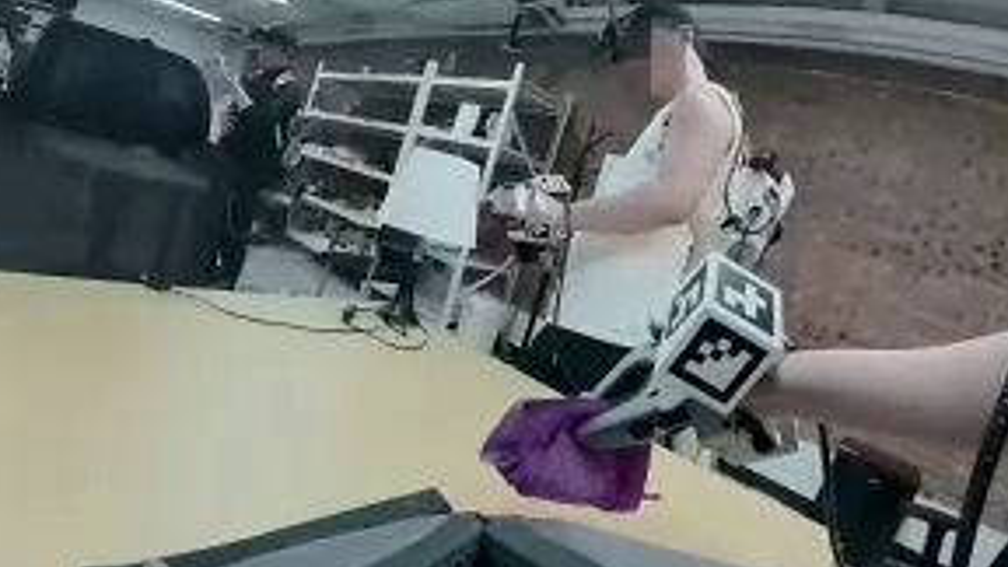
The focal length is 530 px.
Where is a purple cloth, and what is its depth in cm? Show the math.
Pixel: (533, 446)
Edge pixels: (492, 436), (644, 462)
Size in the image = √((644 − 492)² + (462 − 436)²) = 154 px
Actual size ≈ 14.2 cm
Depth = focal length × actual size / size in the image = 530 × 14.2 / 154 = 48.9 cm
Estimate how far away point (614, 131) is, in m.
3.668
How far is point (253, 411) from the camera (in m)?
0.563
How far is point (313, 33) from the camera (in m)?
5.237
